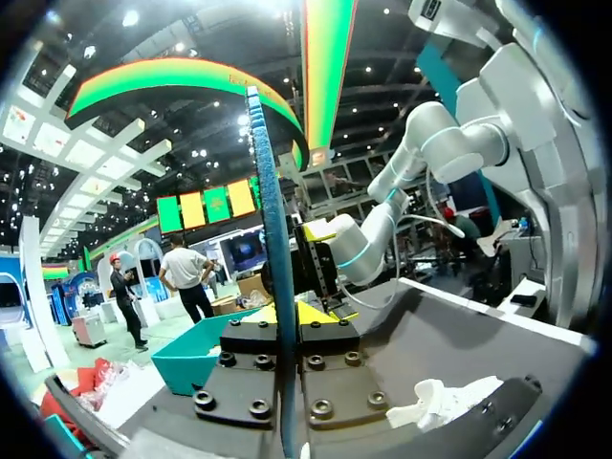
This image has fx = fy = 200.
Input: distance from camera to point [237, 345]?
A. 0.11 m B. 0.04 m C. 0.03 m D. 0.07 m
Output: D
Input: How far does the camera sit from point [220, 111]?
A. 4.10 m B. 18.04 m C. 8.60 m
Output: A
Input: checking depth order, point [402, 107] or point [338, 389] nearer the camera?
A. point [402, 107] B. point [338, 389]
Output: B
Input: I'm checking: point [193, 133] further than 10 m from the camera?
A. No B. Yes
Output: A
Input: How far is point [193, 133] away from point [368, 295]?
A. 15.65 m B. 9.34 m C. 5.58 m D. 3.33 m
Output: C
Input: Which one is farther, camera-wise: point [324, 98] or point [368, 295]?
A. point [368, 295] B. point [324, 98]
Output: B
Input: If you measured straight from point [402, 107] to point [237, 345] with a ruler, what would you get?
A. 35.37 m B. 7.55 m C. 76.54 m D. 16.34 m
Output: B
